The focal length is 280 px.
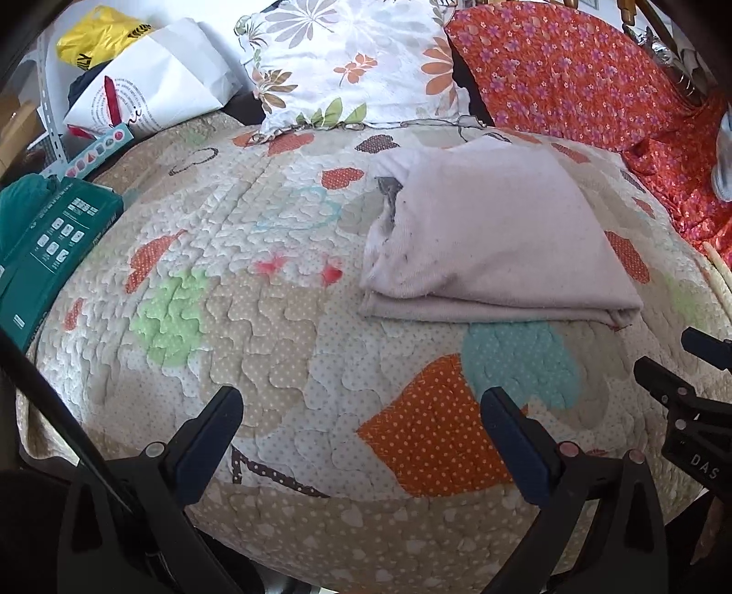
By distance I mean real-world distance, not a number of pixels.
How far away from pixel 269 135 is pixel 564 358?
54.1cm

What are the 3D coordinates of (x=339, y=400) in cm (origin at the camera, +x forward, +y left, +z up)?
(15.2, 1.3, -5.3)

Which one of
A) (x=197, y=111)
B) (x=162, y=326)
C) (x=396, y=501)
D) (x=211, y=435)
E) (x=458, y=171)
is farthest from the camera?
(x=197, y=111)

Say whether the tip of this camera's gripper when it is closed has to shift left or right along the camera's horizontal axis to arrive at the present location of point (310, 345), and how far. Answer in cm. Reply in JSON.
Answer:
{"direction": "left", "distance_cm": 3.2}

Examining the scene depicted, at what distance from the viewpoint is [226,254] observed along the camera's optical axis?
23.9 centimetres

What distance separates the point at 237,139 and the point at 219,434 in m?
0.589

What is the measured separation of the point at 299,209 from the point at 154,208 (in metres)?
0.250

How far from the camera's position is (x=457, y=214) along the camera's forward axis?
0.182 meters

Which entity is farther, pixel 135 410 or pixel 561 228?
pixel 561 228

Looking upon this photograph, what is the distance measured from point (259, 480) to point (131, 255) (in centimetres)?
30.4

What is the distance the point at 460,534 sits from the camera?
10.8 cm

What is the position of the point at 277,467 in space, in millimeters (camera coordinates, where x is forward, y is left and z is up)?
(135, 48, -90)

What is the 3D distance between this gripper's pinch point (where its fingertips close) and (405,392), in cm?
3.5

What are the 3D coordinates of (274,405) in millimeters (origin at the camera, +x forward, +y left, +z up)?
(151, 51, -57)

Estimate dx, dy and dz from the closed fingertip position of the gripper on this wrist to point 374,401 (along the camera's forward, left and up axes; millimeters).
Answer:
(20, -7, -18)

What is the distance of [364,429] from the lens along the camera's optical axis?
142 mm

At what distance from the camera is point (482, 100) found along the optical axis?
462mm

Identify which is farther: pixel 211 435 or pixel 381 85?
pixel 381 85

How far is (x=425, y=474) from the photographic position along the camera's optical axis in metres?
0.127

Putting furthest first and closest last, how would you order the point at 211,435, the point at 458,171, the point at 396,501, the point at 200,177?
1. the point at 200,177
2. the point at 458,171
3. the point at 396,501
4. the point at 211,435

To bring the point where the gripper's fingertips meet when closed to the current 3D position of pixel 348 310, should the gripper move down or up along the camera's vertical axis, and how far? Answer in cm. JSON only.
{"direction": "up", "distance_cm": 3.2}

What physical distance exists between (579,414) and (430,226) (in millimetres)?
157

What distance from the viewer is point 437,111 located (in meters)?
0.428

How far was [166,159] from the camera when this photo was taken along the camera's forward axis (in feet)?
1.474

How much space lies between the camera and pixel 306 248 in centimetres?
23.7

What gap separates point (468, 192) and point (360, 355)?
0.494 ft
